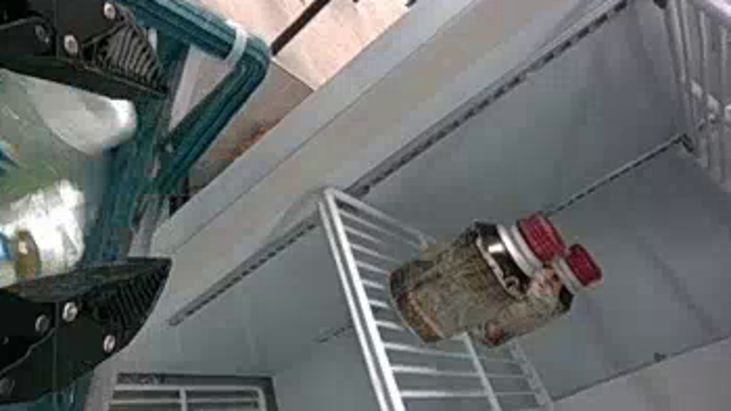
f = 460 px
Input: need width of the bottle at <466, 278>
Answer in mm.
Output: 60
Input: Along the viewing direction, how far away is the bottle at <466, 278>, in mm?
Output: 326
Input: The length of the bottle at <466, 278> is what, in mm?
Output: 129
